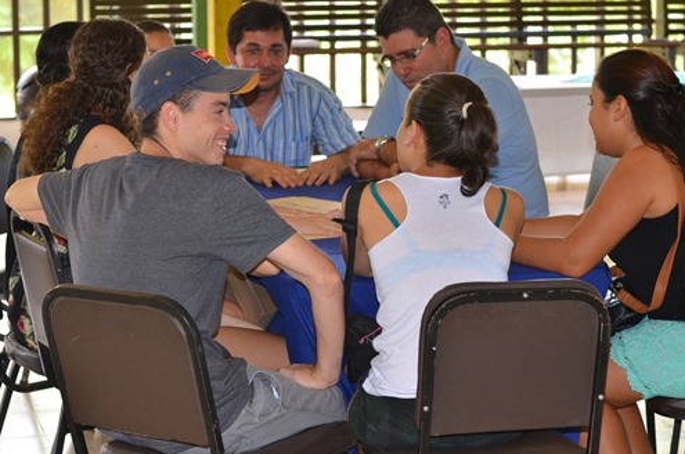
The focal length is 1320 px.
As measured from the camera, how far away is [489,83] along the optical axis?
152 inches

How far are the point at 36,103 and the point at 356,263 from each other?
4.29 ft

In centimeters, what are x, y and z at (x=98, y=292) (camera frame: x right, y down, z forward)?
(-43, 12, 235)

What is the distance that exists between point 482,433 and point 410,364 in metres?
0.20

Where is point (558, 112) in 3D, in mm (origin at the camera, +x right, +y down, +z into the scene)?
(1260, -666, 7714)

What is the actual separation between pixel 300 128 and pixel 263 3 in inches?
17.2

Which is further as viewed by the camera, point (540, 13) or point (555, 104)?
point (540, 13)

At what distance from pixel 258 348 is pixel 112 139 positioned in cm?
69

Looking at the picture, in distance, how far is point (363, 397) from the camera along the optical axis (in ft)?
8.93

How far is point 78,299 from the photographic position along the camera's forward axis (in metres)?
2.39

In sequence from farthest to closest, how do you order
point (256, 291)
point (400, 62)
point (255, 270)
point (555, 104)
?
point (555, 104) → point (400, 62) → point (256, 291) → point (255, 270)

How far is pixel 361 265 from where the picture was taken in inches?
110

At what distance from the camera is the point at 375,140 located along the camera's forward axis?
13.3 ft

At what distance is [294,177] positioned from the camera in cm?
392

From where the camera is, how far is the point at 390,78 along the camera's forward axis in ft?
14.1

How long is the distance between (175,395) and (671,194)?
1215 millimetres

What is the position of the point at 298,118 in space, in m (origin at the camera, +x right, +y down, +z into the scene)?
(-0.15, -0.37, 4.46)

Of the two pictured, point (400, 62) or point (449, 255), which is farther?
point (400, 62)

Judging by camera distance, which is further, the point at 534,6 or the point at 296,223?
the point at 534,6

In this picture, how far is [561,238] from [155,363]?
102cm

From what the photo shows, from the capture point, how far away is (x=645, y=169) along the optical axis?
2.92 meters

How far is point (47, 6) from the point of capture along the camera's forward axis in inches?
441

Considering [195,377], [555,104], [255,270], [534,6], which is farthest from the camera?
[534,6]
